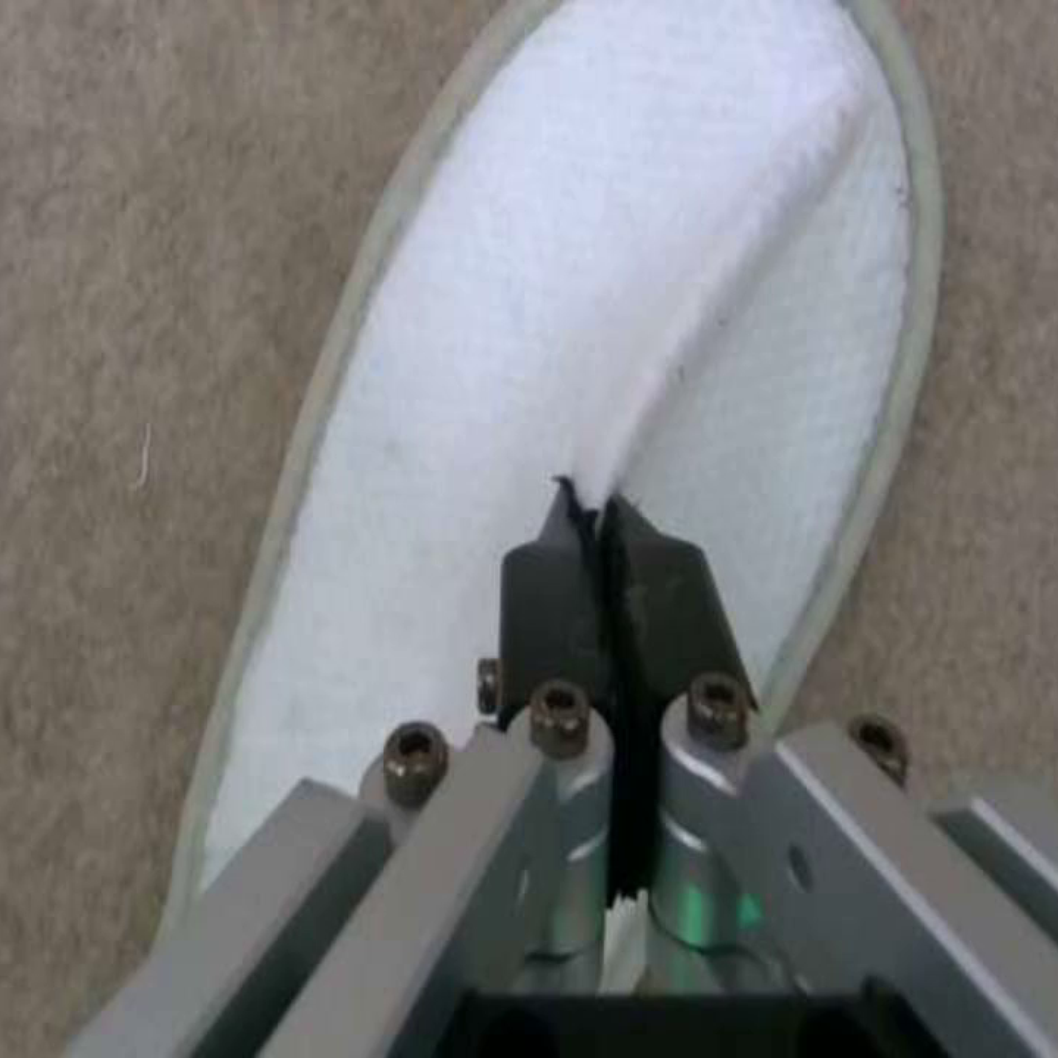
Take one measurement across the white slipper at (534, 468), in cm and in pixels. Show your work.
Real size ≈ 14.1 cm
Endpoints: (304, 401), (855, 562)
Apparent size = √((855 − 304)² + (562 − 401)²) = 574 px
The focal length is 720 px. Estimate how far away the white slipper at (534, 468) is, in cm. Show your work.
Distance = focal length × real size ÷ apparent size = 720 × 14.1 ÷ 574 = 17.7 cm
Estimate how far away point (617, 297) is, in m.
0.164
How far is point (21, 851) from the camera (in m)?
0.196
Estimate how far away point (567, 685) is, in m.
0.093
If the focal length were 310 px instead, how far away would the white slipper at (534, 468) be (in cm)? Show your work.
Distance = focal length × real size ÷ apparent size = 310 × 14.1 ÷ 574 = 7.6 cm
